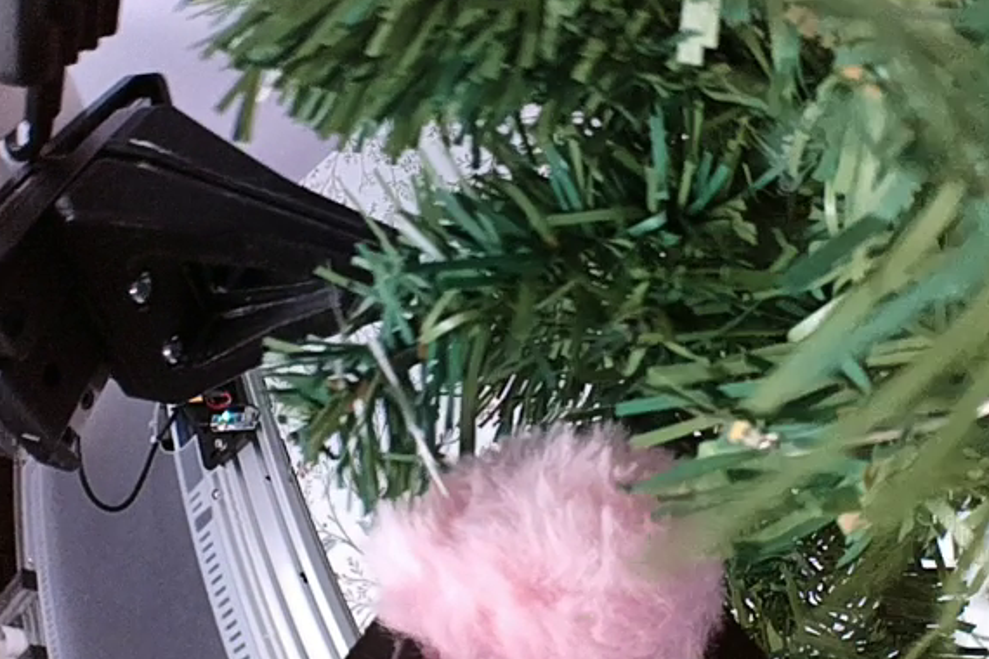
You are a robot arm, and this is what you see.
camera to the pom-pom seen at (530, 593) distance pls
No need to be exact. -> 7 cm
